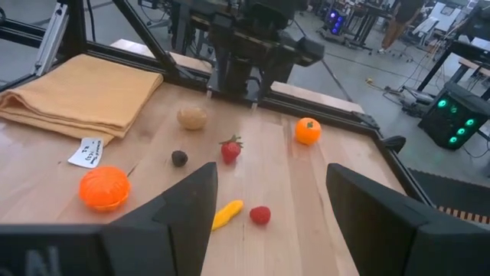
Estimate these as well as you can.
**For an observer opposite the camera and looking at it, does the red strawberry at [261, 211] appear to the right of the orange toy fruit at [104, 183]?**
no

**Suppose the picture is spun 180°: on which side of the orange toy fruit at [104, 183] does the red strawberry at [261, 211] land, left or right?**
left

